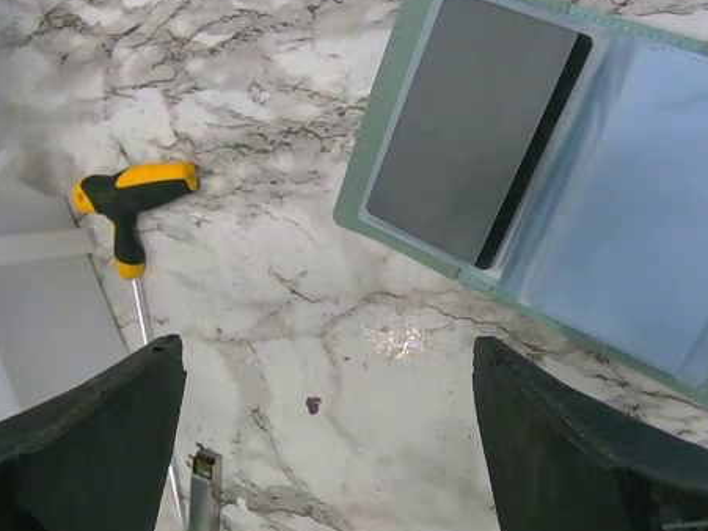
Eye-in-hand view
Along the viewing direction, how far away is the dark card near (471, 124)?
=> Maybe 0.219 metres.
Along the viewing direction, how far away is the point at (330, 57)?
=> Maybe 0.253 metres.
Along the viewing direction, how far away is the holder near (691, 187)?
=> Maybe 0.198 metres.
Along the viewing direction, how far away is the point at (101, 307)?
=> Maybe 0.332 metres.
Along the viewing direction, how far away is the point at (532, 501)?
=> Maybe 0.100 metres.
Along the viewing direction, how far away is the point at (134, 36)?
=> Maybe 0.302 metres.
